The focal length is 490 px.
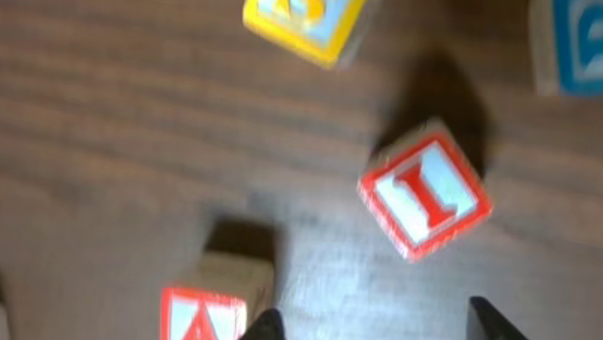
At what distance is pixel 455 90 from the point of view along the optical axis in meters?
0.157

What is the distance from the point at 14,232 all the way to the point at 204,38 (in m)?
0.114

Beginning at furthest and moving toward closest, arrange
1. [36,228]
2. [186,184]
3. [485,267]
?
[36,228] → [186,184] → [485,267]

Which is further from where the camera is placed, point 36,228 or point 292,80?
point 36,228

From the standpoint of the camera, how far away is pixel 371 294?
0.587 ft

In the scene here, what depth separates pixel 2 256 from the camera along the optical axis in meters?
0.215

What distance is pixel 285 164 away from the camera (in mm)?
177

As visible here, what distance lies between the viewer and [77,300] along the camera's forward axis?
8.30 inches

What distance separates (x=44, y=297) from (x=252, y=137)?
115mm

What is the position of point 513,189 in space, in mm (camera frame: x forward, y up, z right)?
(158, -7, 73)

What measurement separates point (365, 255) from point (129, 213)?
0.303ft

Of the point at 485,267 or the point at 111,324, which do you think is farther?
the point at 111,324

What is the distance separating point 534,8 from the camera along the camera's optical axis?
137 millimetres

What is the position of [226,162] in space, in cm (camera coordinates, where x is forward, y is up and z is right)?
(18.2, 0.3, -2.6)

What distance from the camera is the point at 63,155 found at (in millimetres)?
198

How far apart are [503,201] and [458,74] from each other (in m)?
0.046

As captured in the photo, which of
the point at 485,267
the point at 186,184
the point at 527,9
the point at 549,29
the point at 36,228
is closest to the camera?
the point at 549,29

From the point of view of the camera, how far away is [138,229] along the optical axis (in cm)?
19.7

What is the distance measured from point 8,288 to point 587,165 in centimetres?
23.2

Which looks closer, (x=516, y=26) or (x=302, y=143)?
(x=516, y=26)

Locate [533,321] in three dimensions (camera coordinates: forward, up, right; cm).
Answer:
(16.6, -5.5, 8.4)

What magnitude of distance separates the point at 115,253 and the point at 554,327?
6.66 inches

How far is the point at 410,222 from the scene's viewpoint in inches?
5.48
